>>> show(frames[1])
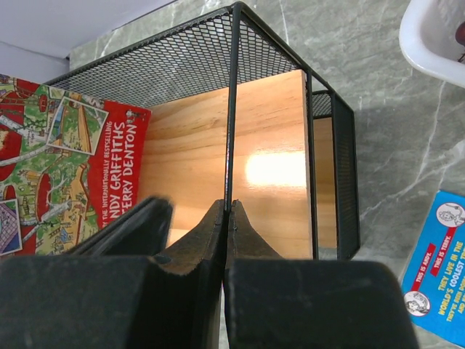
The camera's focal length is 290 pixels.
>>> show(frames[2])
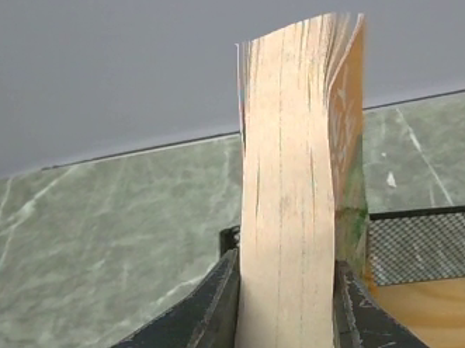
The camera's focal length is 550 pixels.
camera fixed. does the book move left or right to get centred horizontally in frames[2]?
Left.
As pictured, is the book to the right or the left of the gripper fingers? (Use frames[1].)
Right.
